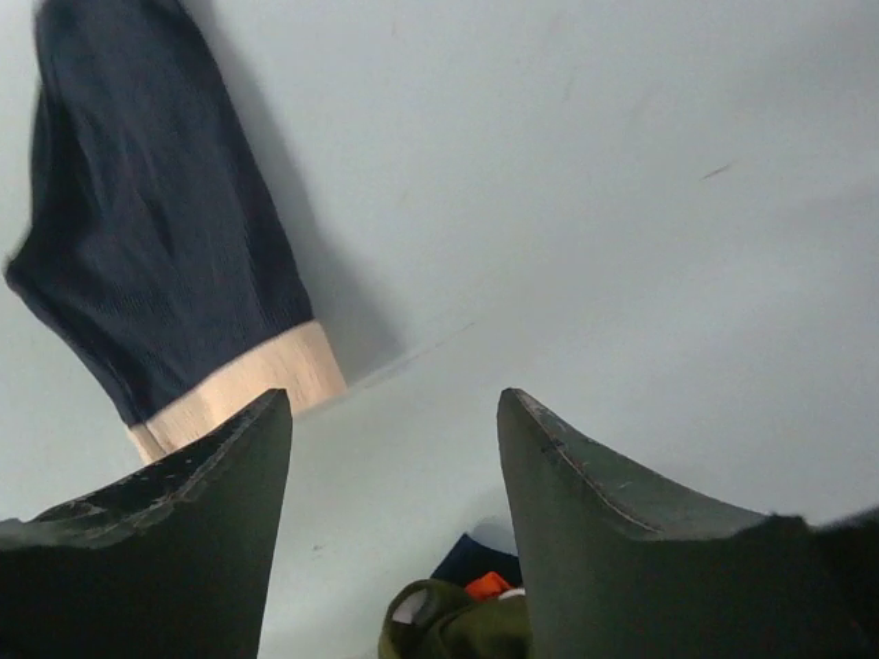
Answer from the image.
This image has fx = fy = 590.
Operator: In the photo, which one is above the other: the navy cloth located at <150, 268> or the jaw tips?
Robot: In the photo, the navy cloth located at <150, 268> is above the jaw tips.
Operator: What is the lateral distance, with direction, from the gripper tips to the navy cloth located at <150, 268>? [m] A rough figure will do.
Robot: That's 0.13 m to the left.
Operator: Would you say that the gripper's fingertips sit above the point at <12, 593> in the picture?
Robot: Yes.
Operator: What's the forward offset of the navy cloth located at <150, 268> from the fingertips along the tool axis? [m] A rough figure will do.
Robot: Approx. 0.14 m.
